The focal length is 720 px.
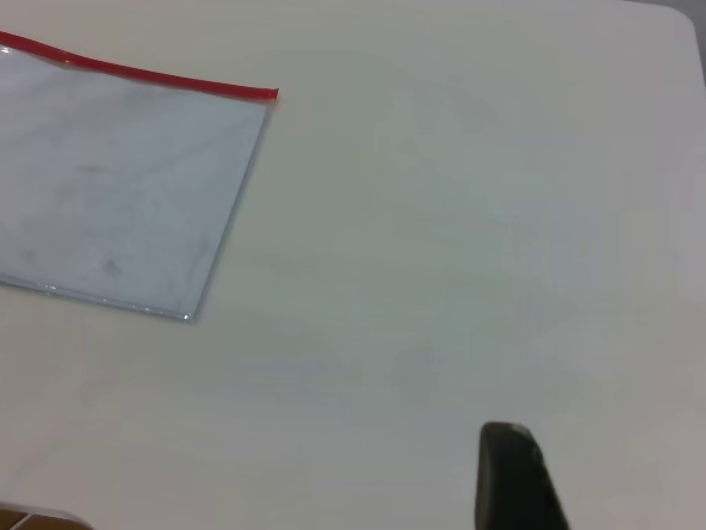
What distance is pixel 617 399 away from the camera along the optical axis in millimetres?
504

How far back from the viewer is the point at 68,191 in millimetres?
569

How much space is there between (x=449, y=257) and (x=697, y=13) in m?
0.443

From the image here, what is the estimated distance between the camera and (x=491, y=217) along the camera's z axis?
58.0 cm

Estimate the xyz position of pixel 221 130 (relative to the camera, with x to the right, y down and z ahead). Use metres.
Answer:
(-0.111, -0.113, 0.610)

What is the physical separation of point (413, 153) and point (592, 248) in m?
0.163

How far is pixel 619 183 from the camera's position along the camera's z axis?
606 millimetres

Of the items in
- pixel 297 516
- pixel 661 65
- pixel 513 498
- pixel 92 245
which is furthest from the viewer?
pixel 661 65

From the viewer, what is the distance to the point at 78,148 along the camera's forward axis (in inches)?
23.30

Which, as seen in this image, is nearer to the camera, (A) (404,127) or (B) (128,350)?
(B) (128,350)

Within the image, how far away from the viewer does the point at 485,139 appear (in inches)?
24.57

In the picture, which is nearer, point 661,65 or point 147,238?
point 147,238

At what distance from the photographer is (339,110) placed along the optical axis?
2.074 feet

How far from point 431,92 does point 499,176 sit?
106 mm

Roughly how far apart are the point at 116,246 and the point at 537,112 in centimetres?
37.3

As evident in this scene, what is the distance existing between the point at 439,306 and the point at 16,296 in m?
0.305

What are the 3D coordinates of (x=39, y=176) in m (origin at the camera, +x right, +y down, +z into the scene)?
(-0.247, -0.070, 0.575)

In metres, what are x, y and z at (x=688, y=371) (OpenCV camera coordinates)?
(0.236, 0.075, 0.518)

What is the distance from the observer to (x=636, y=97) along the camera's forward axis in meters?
0.661

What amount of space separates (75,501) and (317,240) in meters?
0.246

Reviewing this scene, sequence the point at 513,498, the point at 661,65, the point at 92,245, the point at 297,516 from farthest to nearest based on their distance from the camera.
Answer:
the point at 661,65 > the point at 92,245 > the point at 297,516 > the point at 513,498

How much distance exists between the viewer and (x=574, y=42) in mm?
695

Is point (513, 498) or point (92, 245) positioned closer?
point (513, 498)
